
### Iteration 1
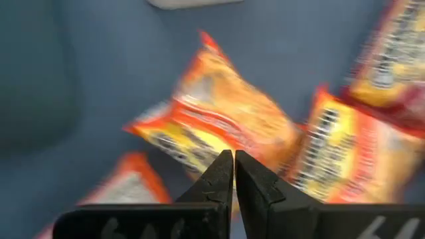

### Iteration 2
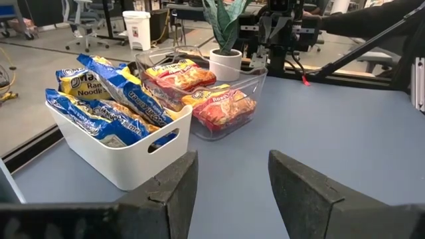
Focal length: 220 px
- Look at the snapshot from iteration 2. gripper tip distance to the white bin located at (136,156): 178 mm.
